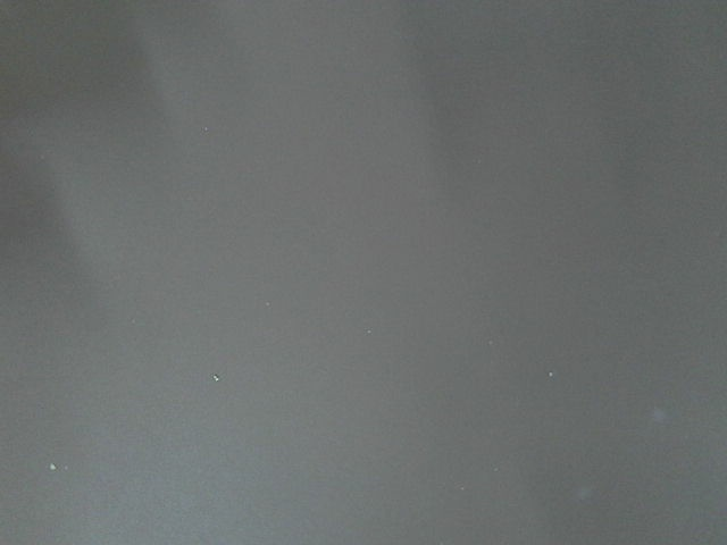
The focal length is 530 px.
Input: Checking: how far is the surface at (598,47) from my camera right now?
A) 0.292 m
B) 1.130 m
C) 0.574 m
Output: A
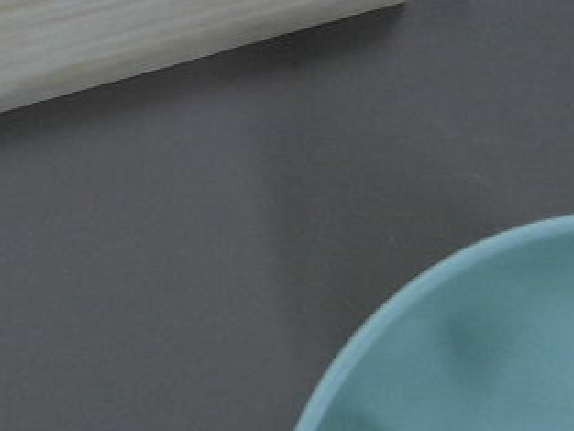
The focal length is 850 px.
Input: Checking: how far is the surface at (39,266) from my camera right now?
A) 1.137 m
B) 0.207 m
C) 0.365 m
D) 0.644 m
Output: B
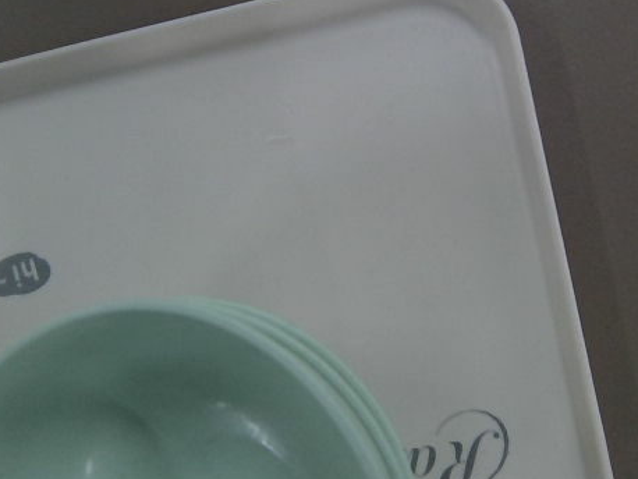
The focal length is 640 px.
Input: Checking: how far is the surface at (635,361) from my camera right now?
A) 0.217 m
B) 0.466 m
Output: A
